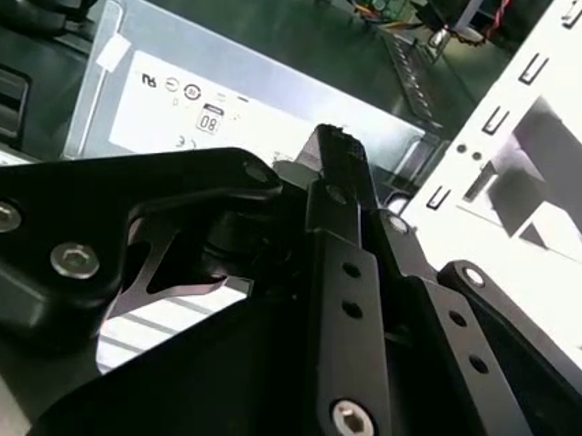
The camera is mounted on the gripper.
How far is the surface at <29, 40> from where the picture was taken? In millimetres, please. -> 341 millimetres
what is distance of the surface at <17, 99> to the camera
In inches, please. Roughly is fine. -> 9 inches
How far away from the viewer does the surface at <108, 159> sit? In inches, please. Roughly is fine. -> 4 inches
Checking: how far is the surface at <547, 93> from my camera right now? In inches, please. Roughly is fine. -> 14 inches
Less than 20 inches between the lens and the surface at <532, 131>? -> yep
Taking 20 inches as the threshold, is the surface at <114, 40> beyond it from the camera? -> nope
